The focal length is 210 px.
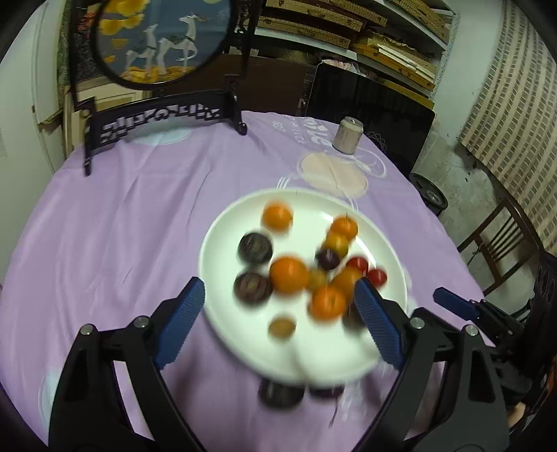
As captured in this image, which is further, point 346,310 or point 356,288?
point 346,310

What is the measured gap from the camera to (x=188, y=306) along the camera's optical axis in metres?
0.09

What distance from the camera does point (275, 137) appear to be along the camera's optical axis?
50.1 cm

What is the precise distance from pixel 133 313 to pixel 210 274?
0.324 ft

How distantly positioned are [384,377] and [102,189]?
1.636 ft

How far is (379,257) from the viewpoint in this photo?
28.1 cm

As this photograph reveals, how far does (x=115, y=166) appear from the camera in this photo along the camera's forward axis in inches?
12.39

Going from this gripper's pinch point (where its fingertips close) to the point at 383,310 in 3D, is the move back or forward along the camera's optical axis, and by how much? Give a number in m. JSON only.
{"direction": "back", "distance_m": 0.051}

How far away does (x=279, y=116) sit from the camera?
610mm

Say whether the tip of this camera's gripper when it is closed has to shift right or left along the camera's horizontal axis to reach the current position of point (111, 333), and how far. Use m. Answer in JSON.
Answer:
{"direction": "left", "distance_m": 0.072}

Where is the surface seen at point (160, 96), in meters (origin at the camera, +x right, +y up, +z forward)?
(-0.253, 0.267, 0.350)

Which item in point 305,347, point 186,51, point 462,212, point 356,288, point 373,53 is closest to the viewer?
point 356,288

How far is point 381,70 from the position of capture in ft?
3.26

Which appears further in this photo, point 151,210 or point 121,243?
point 151,210

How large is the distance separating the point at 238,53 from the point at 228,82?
74.0cm

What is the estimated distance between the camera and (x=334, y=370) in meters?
0.17

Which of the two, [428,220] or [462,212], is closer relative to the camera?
[428,220]

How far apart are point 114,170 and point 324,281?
40.4 centimetres

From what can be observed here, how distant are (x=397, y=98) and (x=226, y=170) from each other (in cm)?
128.4

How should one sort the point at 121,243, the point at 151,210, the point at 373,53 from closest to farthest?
the point at 121,243 → the point at 151,210 → the point at 373,53

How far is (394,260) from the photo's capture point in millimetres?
265

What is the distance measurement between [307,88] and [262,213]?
1.07m

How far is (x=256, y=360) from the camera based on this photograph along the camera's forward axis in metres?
0.15

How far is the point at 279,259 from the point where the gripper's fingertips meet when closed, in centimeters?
8.6

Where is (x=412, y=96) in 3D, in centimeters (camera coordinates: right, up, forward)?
(90.6, 84.0, 105.8)

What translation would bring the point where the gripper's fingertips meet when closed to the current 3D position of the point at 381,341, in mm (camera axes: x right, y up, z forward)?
(45, -18, -56)

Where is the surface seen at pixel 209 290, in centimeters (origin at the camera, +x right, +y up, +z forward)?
(-6.5, -6.6, 18.7)
